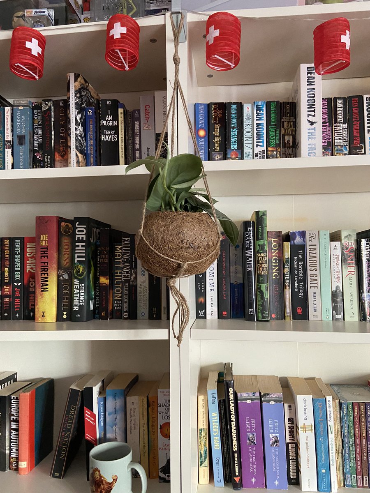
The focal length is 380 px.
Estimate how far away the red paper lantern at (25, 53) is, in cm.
77.1
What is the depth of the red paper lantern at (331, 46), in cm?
71.2
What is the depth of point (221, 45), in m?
0.717
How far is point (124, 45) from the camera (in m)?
0.739
